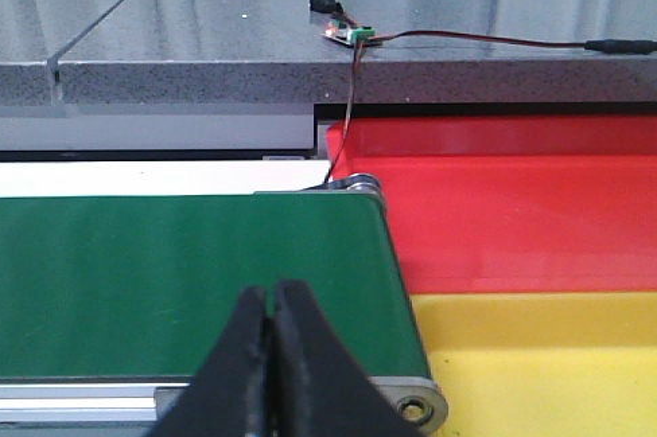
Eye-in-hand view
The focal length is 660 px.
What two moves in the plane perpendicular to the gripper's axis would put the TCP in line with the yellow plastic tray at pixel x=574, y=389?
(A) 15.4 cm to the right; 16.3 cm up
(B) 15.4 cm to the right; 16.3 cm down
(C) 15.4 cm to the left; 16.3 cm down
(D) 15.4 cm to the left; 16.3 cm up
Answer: B
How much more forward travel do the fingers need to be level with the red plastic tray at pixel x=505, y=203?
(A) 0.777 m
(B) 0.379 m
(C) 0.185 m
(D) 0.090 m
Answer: B
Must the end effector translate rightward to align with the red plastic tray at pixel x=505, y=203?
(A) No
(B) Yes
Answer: B
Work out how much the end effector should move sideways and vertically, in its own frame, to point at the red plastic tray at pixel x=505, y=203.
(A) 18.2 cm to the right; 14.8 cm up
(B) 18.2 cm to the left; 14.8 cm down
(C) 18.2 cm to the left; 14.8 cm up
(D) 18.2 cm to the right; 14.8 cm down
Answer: D
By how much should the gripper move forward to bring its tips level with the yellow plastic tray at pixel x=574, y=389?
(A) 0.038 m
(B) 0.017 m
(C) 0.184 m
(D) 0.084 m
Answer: C
